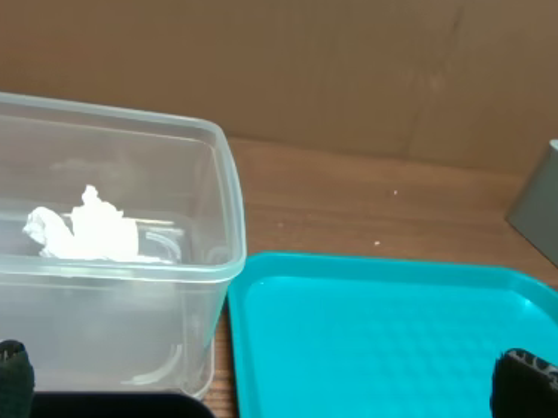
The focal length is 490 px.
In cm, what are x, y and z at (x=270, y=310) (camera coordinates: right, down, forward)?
(-0.7, 7.4, 35.7)

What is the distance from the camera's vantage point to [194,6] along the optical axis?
530 millimetres

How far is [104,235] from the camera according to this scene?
326 mm

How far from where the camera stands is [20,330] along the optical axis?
22.8cm

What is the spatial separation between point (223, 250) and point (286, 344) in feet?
0.353

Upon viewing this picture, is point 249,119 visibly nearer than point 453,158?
Yes

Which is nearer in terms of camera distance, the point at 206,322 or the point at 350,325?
the point at 206,322

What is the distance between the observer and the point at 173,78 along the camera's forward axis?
0.570 metres

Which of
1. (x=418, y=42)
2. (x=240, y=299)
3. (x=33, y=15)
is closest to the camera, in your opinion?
(x=240, y=299)

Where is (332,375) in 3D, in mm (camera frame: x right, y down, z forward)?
(34, 108, 317)

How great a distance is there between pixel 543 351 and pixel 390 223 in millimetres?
184

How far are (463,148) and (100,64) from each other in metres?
0.495

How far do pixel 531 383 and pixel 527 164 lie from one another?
0.723m

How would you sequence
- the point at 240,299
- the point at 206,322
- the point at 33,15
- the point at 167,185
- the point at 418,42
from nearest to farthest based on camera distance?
the point at 206,322, the point at 240,299, the point at 167,185, the point at 33,15, the point at 418,42

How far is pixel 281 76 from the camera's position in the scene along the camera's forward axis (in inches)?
23.20

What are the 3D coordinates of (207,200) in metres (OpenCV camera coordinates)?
(-0.053, -0.007, 0.355)

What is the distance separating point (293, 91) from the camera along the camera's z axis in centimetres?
60.2

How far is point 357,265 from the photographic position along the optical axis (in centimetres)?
41.1

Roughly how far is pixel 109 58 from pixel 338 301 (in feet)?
1.255

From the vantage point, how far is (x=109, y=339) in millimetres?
243

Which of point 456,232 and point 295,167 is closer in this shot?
point 456,232

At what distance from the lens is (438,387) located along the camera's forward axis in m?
0.329

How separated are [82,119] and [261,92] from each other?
0.290 metres
